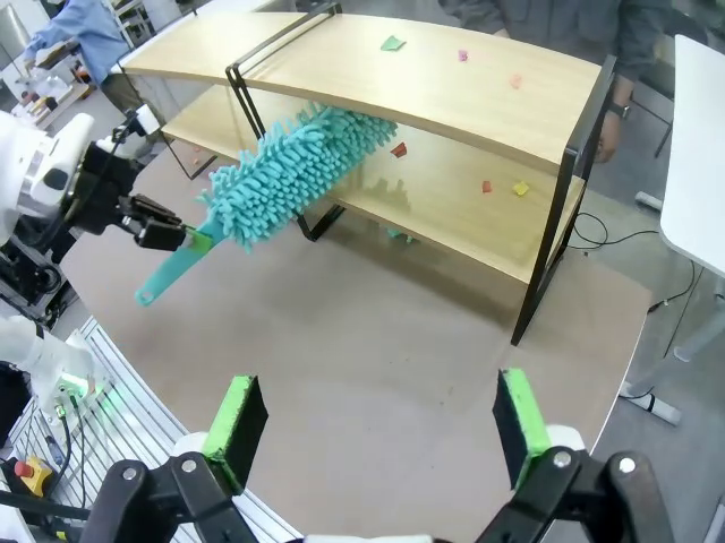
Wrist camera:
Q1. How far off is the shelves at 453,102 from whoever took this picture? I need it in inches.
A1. 13.6

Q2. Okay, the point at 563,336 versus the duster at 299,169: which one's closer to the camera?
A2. duster at 299,169

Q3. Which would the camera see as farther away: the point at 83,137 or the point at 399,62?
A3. point at 399,62

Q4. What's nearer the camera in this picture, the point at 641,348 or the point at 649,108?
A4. point at 641,348

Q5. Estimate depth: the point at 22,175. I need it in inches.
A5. 11.0

